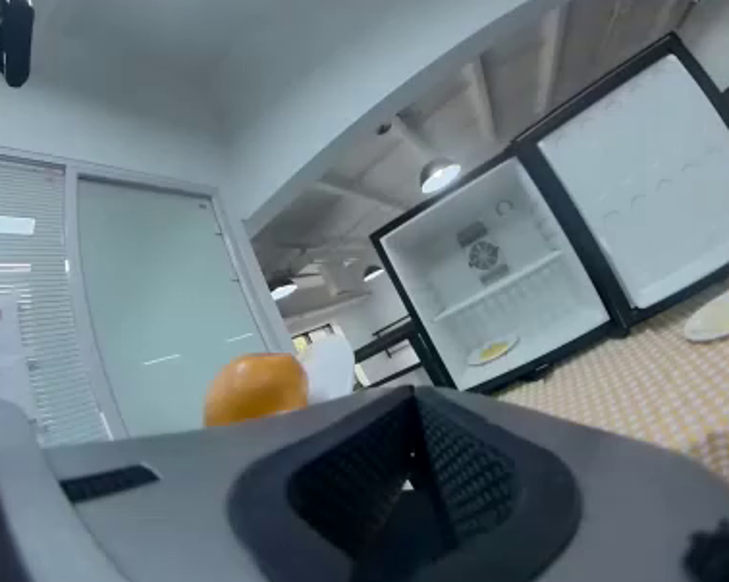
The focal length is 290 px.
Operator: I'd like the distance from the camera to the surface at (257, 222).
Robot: ~2.15 meters
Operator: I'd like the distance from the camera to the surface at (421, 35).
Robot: ~1.28 meters
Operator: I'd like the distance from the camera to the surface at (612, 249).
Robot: ~0.42 meters
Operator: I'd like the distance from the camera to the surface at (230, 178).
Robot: ~2.13 meters
